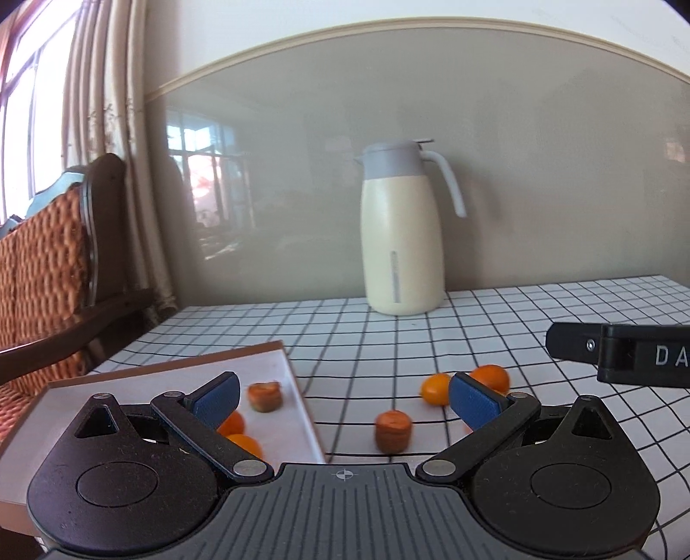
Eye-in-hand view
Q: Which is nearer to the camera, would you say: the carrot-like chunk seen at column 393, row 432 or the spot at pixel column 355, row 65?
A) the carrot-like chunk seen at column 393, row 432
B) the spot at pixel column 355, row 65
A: A)
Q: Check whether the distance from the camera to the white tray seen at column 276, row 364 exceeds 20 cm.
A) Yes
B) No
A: A)
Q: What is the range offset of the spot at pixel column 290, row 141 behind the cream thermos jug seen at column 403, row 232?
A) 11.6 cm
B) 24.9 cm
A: A)
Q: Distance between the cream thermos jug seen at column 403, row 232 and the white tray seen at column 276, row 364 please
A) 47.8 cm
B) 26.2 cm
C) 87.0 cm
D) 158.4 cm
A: B)
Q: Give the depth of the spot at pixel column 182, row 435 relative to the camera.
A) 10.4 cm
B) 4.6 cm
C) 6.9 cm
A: C)
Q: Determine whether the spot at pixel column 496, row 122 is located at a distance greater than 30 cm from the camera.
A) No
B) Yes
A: B)
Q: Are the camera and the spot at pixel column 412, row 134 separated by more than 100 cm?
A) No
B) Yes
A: A)
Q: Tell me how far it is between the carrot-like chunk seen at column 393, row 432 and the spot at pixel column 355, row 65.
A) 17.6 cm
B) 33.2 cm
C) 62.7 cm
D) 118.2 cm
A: C)
